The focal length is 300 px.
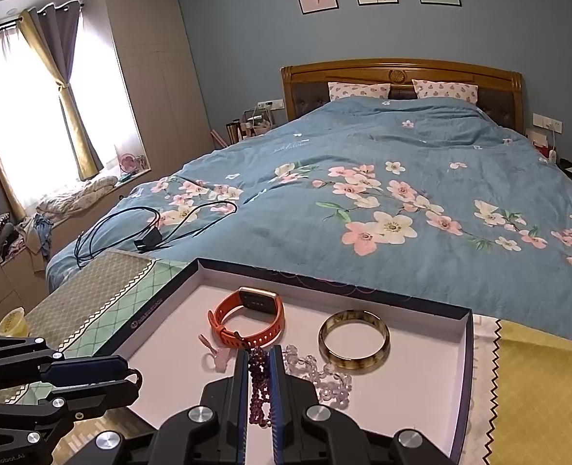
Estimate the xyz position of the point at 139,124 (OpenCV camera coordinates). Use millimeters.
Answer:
(-1174, -945, 2162)

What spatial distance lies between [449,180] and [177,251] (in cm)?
76.6

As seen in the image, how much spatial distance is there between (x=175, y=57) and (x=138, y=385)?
2954mm

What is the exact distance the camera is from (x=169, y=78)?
7.637ft

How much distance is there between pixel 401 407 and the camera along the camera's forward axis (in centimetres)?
17.7

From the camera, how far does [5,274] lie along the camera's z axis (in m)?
1.29

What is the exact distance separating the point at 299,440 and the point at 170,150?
2750mm

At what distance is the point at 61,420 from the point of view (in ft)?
0.31

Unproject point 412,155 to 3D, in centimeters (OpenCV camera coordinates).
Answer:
(42.7, -27.4, 92.8)

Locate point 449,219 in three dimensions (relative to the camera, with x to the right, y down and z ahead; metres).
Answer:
(0.348, -0.041, 0.569)

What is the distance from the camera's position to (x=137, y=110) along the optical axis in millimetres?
2118

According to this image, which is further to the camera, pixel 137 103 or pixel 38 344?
pixel 137 103

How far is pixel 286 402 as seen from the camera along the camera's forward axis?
0.257 feet

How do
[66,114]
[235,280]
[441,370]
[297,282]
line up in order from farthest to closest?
[66,114], [235,280], [297,282], [441,370]

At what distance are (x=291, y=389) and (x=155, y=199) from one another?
39.29 inches

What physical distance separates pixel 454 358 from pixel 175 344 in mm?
259

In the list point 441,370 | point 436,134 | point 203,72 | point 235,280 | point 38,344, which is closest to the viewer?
point 38,344

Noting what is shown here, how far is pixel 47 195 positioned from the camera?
182.9 centimetres

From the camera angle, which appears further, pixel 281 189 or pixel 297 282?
pixel 281 189

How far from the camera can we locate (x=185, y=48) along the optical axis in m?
2.40

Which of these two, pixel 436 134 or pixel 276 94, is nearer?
pixel 436 134

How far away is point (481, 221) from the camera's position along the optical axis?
591 millimetres

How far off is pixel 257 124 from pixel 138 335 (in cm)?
245.1
